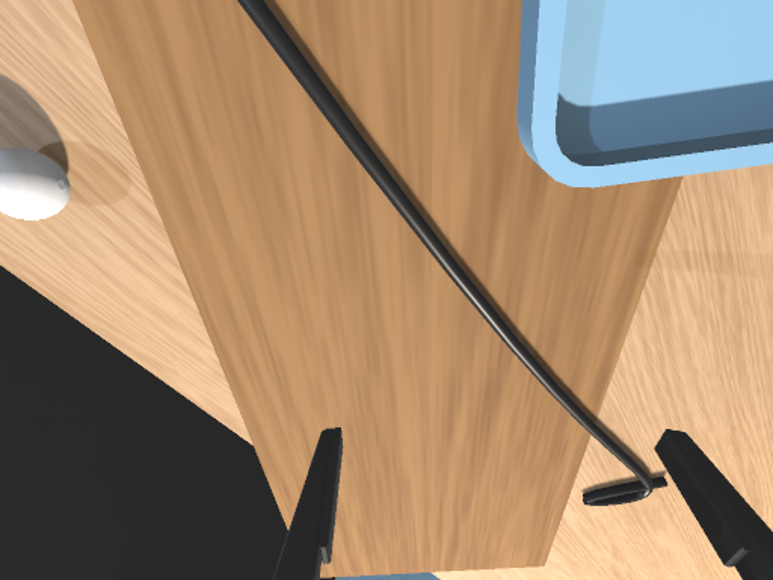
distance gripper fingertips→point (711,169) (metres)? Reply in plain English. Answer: I'd put it at 0.126 m.
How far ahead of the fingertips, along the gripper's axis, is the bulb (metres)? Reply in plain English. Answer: Roughly 0.074 m.
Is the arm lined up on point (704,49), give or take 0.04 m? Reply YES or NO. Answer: NO.
